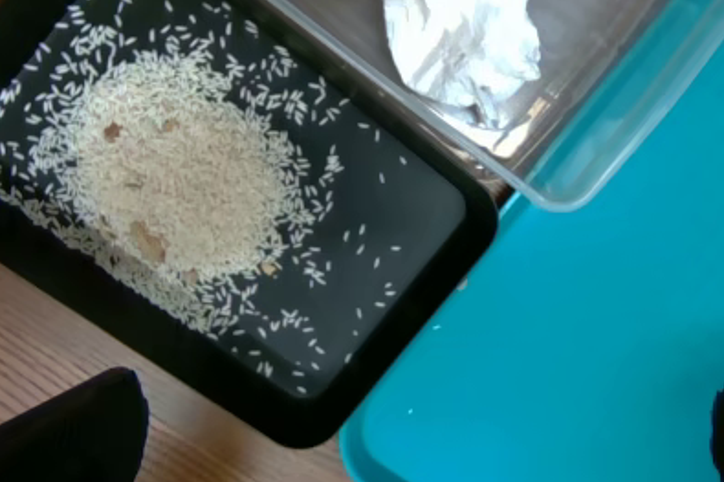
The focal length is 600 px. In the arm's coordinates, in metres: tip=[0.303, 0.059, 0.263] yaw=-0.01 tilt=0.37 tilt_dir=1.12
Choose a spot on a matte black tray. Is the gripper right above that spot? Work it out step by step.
Matte black tray: at (424, 209)
Where the gripper would land: (359, 192)
Gap right in the image ~ 0.040 m
Gap up in the image ~ -0.012 m
Image right, in the arm's axes = (cos(yaw), sin(yaw)) = (cos(-0.01), sin(-0.01)) = (1.000, -0.010)
Image up, in the arm's axes = (-sin(yaw), cos(yaw)) = (0.010, 1.000)
Move = gap right * image right + gap up * image up = 0.040 * (1.000, -0.010) + (-0.012) * (0.010, 1.000) = (0.040, -0.012) m
New position = tip + move = (0.303, 0.059) + (0.040, -0.012) = (0.343, 0.047) m
Distance to move = sqrt(0.040**2 + (-0.012)**2) = 0.042 m
Lined up (within 0.02 m)? 0.042 >= 0.02, so no
